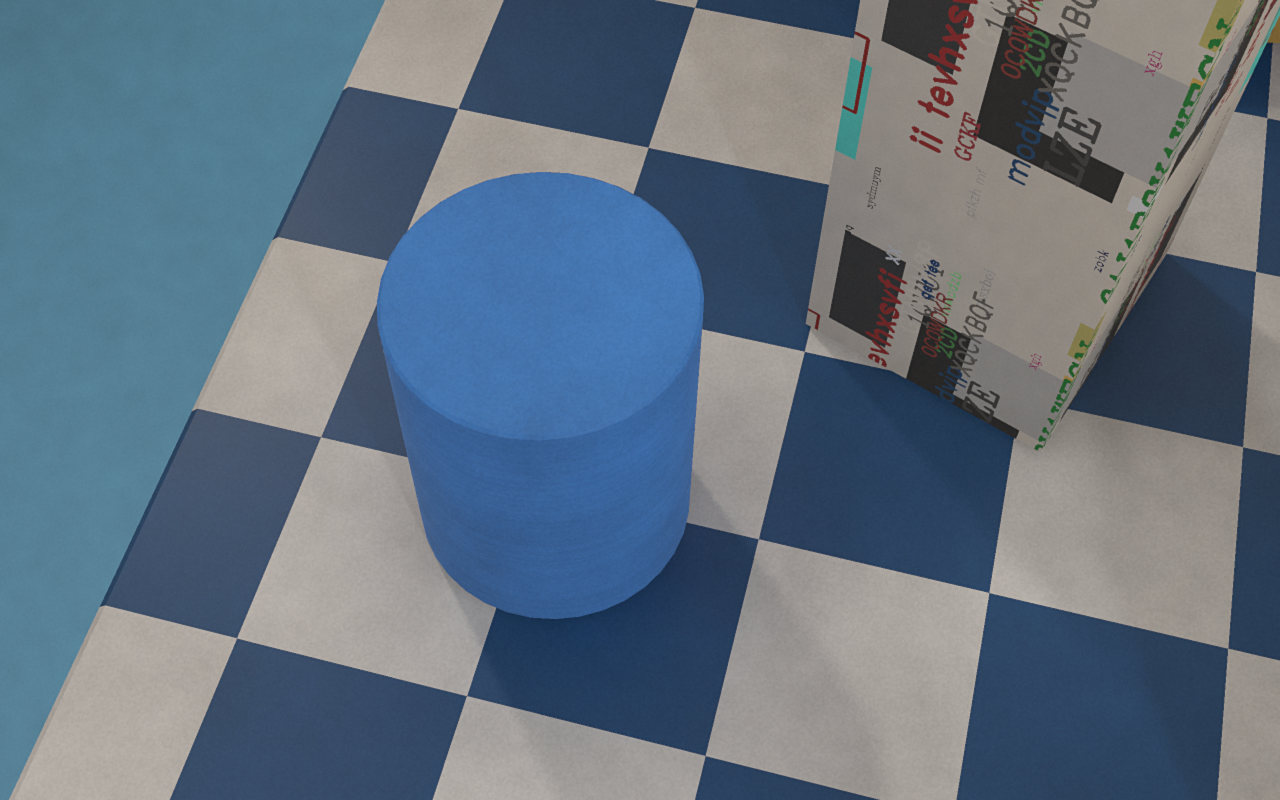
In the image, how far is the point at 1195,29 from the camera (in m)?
0.269

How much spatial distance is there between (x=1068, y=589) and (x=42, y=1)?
1.571 meters

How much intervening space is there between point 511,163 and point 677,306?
0.135 m

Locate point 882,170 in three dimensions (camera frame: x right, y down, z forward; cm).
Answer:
(5.1, -4.8, 34.2)

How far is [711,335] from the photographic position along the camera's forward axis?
1.316 ft

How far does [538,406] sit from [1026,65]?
10.8 cm

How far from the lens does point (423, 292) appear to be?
0.309m

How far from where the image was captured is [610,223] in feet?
1.044

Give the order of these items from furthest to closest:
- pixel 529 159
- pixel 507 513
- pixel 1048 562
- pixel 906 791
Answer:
1. pixel 529 159
2. pixel 1048 562
3. pixel 906 791
4. pixel 507 513

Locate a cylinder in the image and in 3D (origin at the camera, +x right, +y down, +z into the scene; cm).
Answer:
[546,388], at (-1.7, -0.2, 29.8)

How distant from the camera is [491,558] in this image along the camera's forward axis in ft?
1.115

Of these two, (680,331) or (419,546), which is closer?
(680,331)

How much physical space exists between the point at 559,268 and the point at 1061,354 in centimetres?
11.5

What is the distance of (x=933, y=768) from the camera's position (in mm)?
344

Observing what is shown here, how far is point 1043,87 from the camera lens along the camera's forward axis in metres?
0.298

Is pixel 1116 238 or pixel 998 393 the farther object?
pixel 998 393

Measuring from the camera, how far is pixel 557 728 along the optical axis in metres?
0.348

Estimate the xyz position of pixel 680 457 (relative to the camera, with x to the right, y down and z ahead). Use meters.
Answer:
(0.008, 0.012, 0.332)
